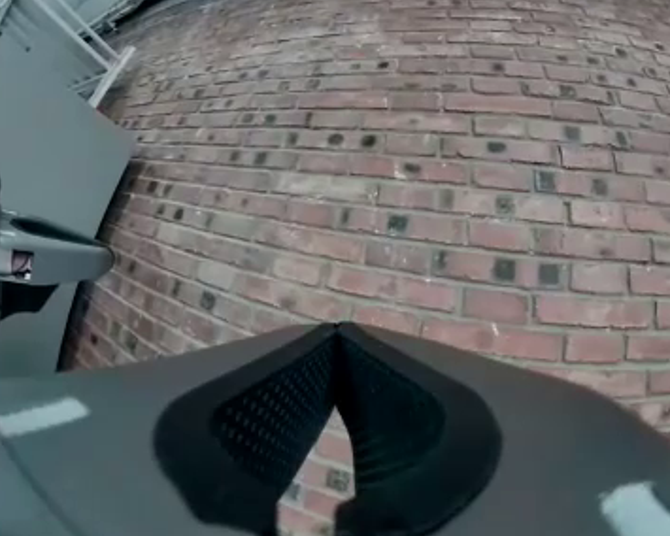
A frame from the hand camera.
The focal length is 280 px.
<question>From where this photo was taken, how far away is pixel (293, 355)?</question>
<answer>3.7 inches</answer>
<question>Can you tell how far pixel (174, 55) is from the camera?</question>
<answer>34.6 inches</answer>
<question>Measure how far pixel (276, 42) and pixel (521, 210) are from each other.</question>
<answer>33.5 inches</answer>
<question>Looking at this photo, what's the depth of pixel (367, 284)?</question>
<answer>20.2 inches</answer>
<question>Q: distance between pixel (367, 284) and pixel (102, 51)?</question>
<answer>59.8 inches</answer>
